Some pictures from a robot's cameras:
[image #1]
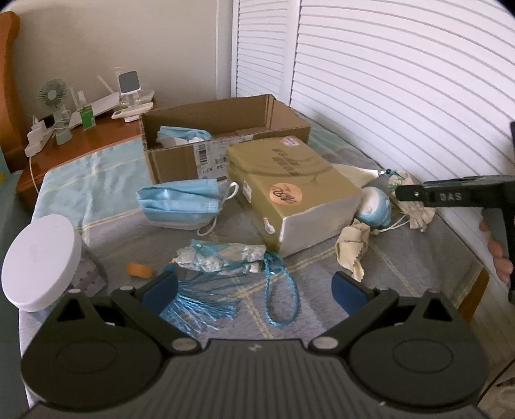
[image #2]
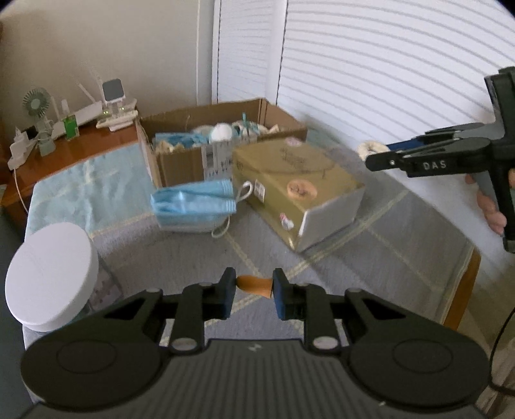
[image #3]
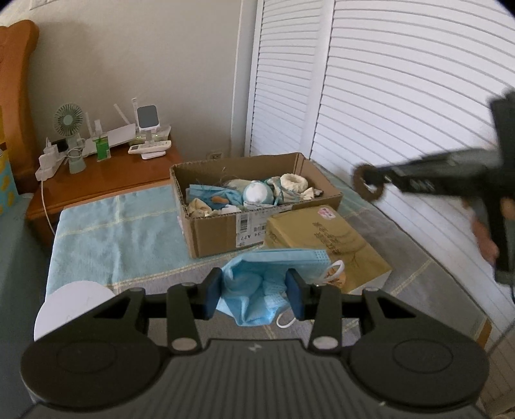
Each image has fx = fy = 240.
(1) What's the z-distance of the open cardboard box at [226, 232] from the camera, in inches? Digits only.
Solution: 11.1
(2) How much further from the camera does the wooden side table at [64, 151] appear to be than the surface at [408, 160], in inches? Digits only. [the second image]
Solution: 12.7
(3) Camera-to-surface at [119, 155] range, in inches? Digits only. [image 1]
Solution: 14.1
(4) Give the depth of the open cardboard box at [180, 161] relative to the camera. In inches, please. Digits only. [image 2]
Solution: 10.1
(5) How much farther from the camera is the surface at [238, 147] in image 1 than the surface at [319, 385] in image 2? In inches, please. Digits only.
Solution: 8.8
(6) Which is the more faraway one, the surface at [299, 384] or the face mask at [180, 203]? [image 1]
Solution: face mask at [180, 203]
